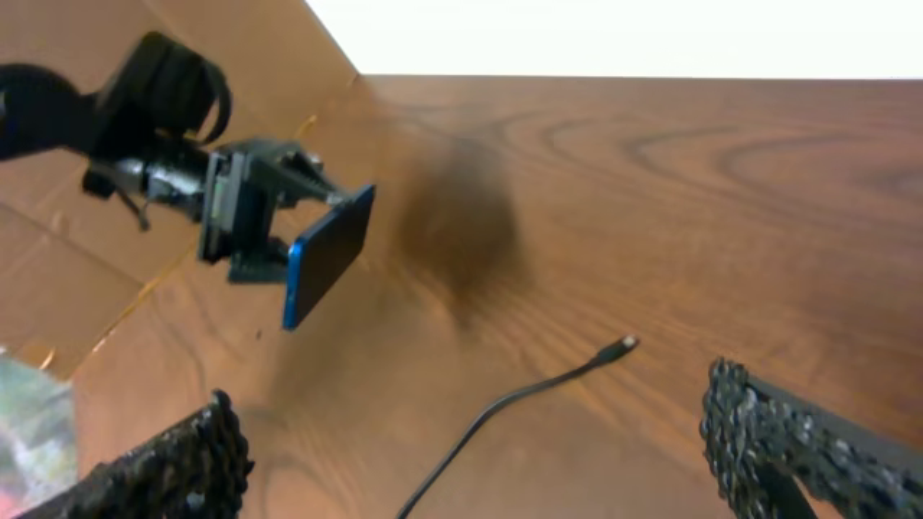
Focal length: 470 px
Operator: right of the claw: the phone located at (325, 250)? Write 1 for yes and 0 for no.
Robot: 0
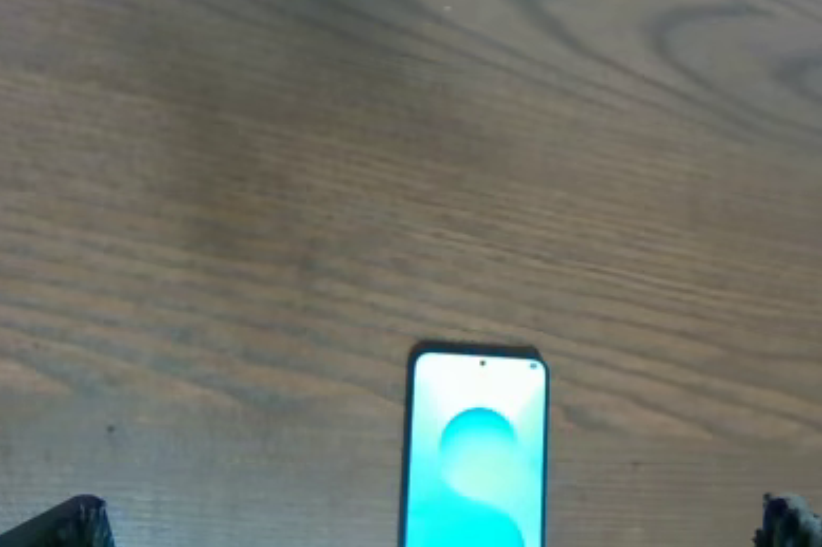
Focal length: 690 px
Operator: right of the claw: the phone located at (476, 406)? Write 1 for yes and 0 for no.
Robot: 1
